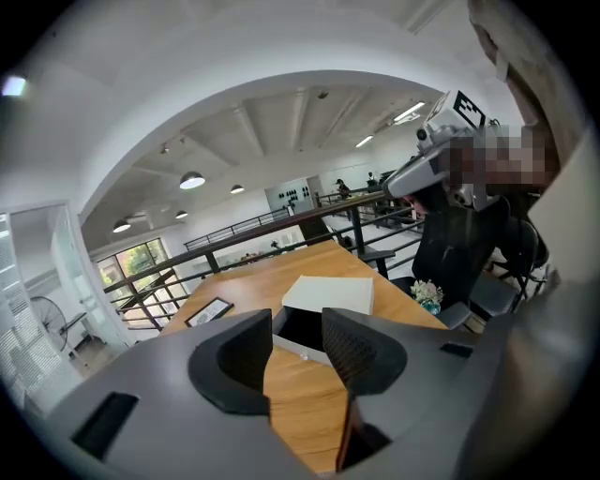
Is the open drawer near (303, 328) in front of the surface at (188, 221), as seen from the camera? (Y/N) Y
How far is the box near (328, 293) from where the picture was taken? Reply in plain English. By my estimate, the box near (328, 293) is 0.38 m from the camera.
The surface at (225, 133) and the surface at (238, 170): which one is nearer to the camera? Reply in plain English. Comparing the surface at (225, 133) and the surface at (238, 170), the smaller distance from the camera belongs to the surface at (225, 133).
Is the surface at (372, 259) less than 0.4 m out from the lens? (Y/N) N
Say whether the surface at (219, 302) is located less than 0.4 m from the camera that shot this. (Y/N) N
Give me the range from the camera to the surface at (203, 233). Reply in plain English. Relative to the camera, the surface at (203, 233) sits at a depth of 6.05 m.
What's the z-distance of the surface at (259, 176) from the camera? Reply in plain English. The scene depth at the surface at (259, 176) is 5.63 m.
